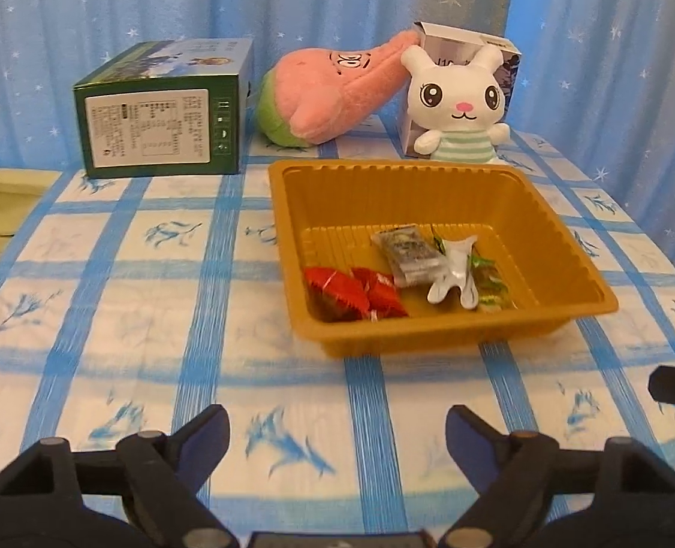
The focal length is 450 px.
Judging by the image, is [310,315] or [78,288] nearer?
[310,315]

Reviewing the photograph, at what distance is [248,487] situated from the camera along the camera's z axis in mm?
248

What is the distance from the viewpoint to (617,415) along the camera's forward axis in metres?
0.308

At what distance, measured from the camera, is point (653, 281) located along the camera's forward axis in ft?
1.485

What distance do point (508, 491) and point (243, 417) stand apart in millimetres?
243

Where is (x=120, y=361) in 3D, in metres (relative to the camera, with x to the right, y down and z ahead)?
(-0.165, 0.064, 0.306)

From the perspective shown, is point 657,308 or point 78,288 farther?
point 657,308

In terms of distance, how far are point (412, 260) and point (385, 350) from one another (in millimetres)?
85

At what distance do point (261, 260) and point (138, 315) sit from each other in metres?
0.123

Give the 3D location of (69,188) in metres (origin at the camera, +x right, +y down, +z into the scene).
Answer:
(-0.332, -0.112, 0.479)

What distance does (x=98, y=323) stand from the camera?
33.1 centimetres

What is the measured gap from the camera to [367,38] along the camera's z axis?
0.759 metres

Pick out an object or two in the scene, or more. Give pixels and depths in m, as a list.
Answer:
- green box (160,117): 0.465 m
- white bunny plush (460,105): 0.483 m
- white packet (451,273): 0.380 m
- tabletop (112,309): 0.344 m
- grey packet (409,255): 0.379 m
- pink plush (334,90): 0.536 m

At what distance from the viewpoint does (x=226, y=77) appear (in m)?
0.450

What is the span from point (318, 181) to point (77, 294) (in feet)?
0.811

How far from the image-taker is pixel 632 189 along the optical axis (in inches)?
30.60

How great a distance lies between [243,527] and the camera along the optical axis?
0.748 ft
